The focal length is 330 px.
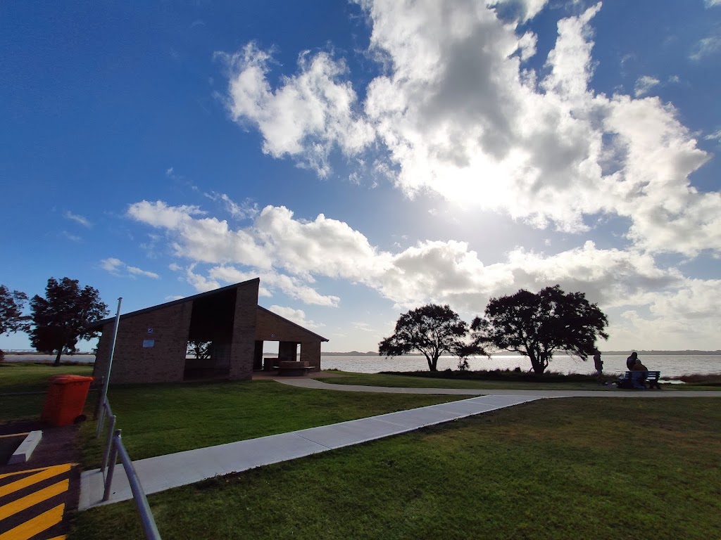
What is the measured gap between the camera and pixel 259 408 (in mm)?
10445

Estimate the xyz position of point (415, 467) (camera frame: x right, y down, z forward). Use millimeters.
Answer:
(875, 3137, 5238)

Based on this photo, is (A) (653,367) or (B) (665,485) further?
(A) (653,367)

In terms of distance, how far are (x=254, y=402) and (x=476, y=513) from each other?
9.46m

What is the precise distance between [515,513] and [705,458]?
4.94m

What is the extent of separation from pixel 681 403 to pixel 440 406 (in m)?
9.69

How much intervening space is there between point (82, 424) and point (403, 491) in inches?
345

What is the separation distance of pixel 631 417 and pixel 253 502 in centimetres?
1069

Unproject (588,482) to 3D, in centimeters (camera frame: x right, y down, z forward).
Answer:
(329, 307, 477)

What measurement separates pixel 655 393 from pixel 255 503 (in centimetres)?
1947

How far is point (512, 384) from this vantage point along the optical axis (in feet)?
68.7

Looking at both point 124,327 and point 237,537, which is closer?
point 237,537

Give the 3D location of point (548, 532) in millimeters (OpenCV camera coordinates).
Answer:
(1993, 2793, 3516)

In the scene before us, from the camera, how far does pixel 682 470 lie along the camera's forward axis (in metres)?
5.34

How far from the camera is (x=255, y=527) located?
3.55m

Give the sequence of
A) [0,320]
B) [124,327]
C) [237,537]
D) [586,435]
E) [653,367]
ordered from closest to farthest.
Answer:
[237,537] < [586,435] < [124,327] < [0,320] < [653,367]

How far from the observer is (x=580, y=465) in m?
5.47

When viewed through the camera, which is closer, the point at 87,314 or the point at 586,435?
the point at 586,435

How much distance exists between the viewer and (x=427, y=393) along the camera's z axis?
14.0 meters

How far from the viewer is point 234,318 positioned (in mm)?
20297

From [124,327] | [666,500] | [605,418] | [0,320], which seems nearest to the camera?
[666,500]

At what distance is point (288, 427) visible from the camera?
7711 millimetres

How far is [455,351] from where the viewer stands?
40.2 m
